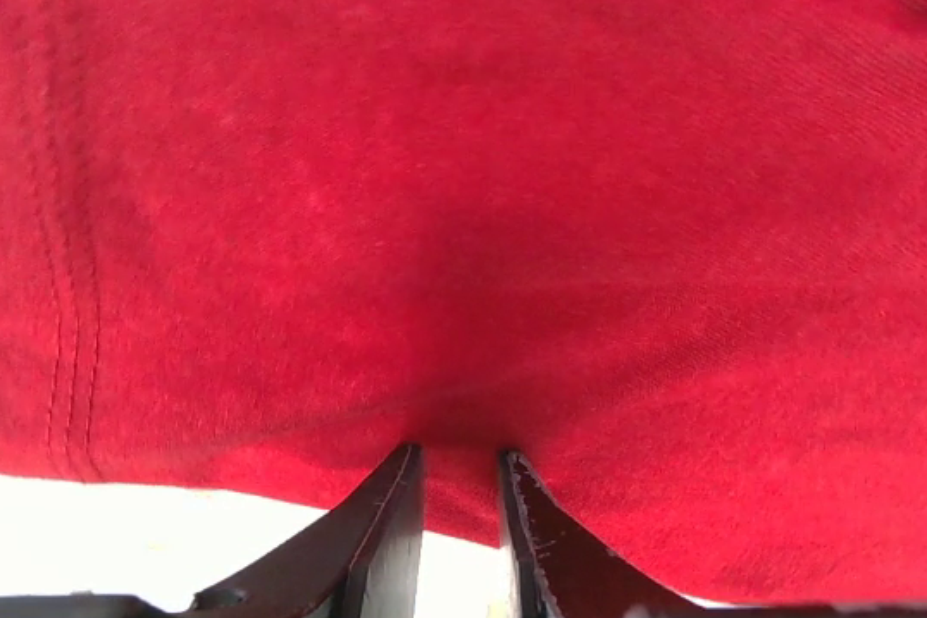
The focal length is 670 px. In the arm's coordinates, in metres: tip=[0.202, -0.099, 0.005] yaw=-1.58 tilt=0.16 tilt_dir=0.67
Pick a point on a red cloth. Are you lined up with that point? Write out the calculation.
Red cloth: pixel (664, 214)
Where the gripper would land: (460, 460)
Error right in the image ≈ 0.035 m
Error up in the image ≈ 0.057 m
Image right, in the arm's axes = (cos(yaw), sin(yaw)) = (cos(-1.58), sin(-1.58)) = (-0.009, -1.000)
Image up, in the arm's axes = (-sin(yaw), cos(yaw)) = (1.000, -0.009)
Move = error right · image right + error up · image up = 0.035 · (-0.009, -1.000) + 0.057 · (1.000, -0.009) = (0.057, -0.036) m
Target = tip + move = (0.202, -0.099) + (0.057, -0.036) = (0.259, -0.135) m
Length of the move = √(0.057² + (-0.036)²) = 0.067 m
Lined up (within 0.02 m)? 0.067 ≥ 0.02, so no
